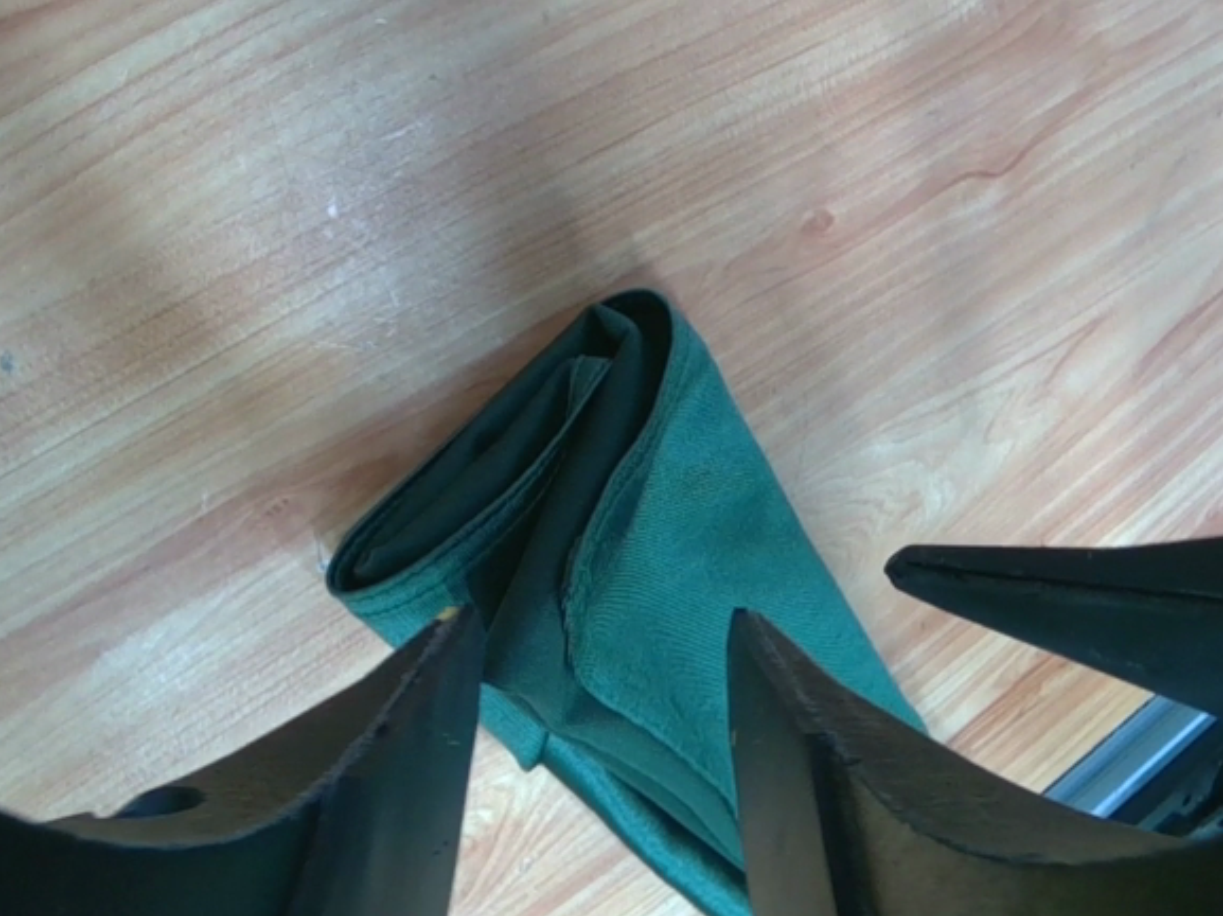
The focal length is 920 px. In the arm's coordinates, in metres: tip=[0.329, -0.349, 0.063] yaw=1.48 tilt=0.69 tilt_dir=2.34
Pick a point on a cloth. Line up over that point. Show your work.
Cloth: at (592, 520)
Spot straight below the gripper: (532, 560)
Error right in the picture ~ 0.012 m
Error up in the picture ~ 0.006 m
Picture right, in the arm's axes = (cos(yaw), sin(yaw)) = (cos(1.48), sin(1.48)) = (0.091, 0.996)
Picture up, in the arm's axes = (-sin(yaw), cos(yaw)) = (-0.996, 0.091)
Move = error right * picture right + error up * picture up = 0.012 * (0.091, 0.996) + 0.006 * (-0.996, 0.091) = (-0.005, 0.012) m
Goal = tip + move = (0.329, -0.349) + (-0.005, 0.012) = (0.324, -0.337) m
Distance to move = sqrt((-0.005)**2 + 0.012**2) = 0.013 m
Lined up to begin with (within 0.02 m)? 0.013 < 0.02, so yes
